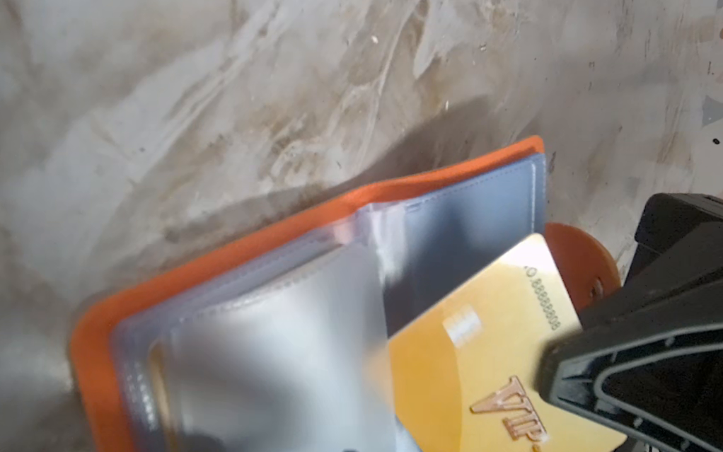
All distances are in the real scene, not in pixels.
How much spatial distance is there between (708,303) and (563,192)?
0.366 feet

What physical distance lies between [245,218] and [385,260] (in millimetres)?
42

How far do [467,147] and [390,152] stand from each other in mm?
44

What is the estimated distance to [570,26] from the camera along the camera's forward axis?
0.229 meters

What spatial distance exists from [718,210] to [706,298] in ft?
0.175

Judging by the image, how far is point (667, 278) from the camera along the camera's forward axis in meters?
0.155

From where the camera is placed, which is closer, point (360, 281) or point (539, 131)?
point (360, 281)

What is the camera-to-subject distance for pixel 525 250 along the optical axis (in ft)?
0.417

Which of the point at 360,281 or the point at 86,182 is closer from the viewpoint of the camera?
the point at 86,182

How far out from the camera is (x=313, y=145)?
113 millimetres

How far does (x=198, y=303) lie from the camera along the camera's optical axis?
0.088 meters

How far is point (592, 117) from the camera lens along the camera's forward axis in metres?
0.271

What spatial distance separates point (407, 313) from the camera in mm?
136

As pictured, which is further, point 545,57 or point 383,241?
point 545,57

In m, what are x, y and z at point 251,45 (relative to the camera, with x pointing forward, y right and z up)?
(0.095, -0.023, 0.035)

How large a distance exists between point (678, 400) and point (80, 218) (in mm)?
173

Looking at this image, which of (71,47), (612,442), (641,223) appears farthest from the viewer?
(641,223)

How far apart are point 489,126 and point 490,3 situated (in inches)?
1.54

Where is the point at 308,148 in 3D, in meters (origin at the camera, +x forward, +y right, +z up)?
(0.112, -0.013, 0.017)

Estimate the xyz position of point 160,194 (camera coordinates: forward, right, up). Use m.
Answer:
(0.084, -0.038, 0.005)

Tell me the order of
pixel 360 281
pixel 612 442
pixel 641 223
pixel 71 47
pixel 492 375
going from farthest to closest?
pixel 641 223 > pixel 612 442 > pixel 492 375 > pixel 360 281 > pixel 71 47

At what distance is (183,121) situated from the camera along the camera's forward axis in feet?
0.281

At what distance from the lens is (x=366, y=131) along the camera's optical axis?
12.8 cm
